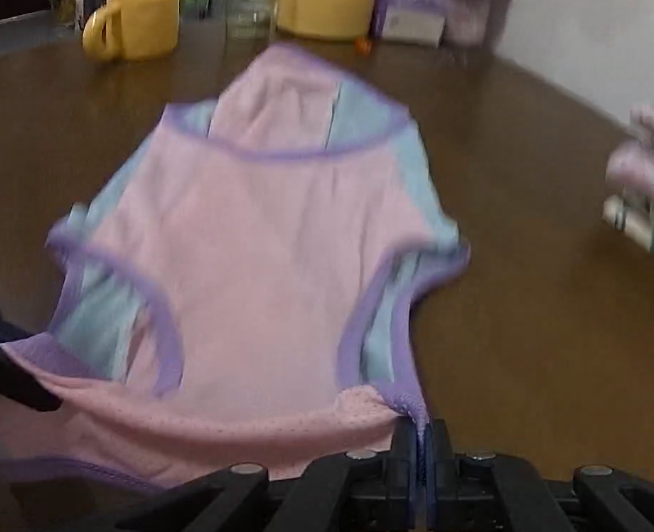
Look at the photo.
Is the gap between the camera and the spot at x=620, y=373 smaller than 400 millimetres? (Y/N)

Y

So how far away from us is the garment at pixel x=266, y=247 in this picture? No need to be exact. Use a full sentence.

Looking through the camera, the garment at pixel x=266, y=247 is about 322 millimetres away.

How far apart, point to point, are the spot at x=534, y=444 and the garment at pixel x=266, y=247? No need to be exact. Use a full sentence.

Going straight from the spot at x=534, y=444 to the garment at pixel x=266, y=247 covers 189 millimetres.

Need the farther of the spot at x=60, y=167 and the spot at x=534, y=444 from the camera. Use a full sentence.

Given the spot at x=60, y=167 and the spot at x=534, y=444, the farther one from the lens is the spot at x=60, y=167.

